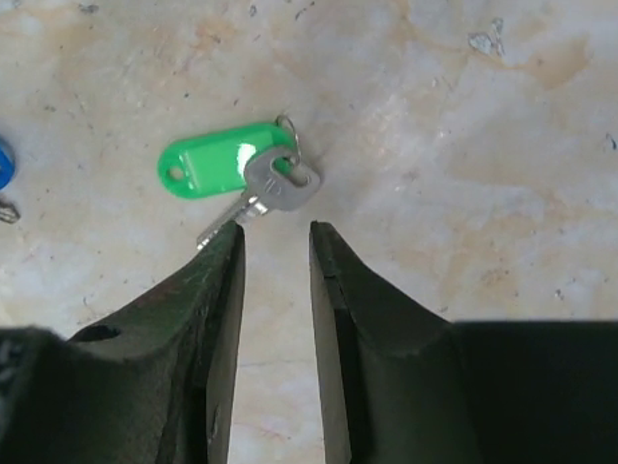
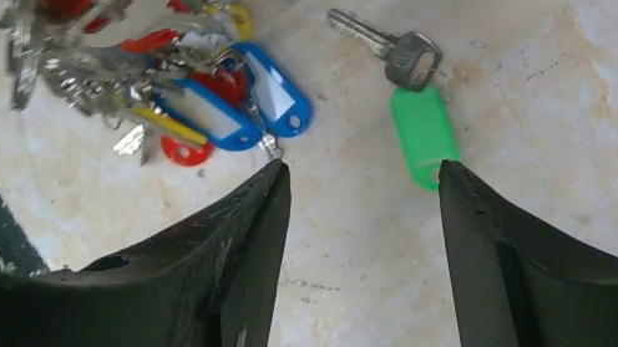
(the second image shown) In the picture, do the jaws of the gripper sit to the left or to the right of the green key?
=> Left.
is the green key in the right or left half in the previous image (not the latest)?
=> Left.
